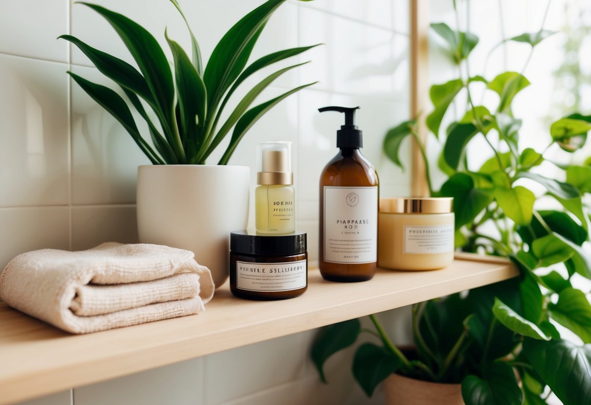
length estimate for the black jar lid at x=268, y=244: 0.074 m.
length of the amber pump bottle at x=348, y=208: 0.195 m.
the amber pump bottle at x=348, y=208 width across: 0.065 m.
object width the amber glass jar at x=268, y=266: 0.076 m.
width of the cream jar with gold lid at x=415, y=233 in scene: 0.093 m.
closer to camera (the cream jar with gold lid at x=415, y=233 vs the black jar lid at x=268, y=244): The black jar lid.
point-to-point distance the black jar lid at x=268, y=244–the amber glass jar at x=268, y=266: 0.022 m.
